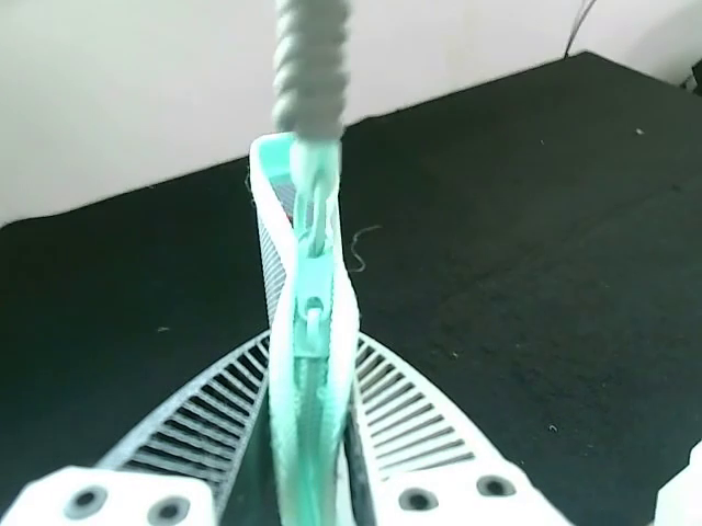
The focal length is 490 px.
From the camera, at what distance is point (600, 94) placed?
67.7 centimetres

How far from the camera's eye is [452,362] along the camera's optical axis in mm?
381

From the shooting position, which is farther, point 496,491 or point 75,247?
point 75,247

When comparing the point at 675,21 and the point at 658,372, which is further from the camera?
the point at 675,21

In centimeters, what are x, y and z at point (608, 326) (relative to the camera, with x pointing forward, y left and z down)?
(40.3, -20.8, 5.1)

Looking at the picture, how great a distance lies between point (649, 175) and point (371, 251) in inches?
12.90

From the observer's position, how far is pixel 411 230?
1.614ft

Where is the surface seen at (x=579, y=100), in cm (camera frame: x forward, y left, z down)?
(66.9, -30.7, -21.8)

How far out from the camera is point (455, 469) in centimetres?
8.0

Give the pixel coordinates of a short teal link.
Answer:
(314, 235)

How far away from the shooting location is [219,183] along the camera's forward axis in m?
0.564

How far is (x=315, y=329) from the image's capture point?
0.373 ft

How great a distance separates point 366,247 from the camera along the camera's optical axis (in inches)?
18.79

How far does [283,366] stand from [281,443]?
0.053 feet

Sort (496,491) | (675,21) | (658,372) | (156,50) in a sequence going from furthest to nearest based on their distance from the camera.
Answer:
(675,21) > (156,50) > (658,372) > (496,491)

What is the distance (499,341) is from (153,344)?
0.919 feet

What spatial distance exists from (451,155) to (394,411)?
52.0 cm

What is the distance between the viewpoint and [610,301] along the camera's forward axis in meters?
0.420
